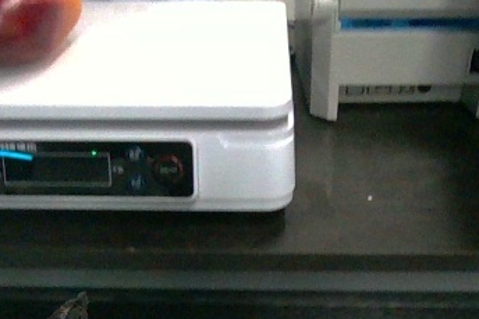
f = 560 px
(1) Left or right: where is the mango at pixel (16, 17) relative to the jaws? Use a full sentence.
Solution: In the photo, the mango at pixel (16, 17) is found to the left of the gripper.
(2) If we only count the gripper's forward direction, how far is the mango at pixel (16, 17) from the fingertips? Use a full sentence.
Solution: The forward distance from the fingertips along the approach axis to the mango at pixel (16, 17) is 28.8 centimeters.
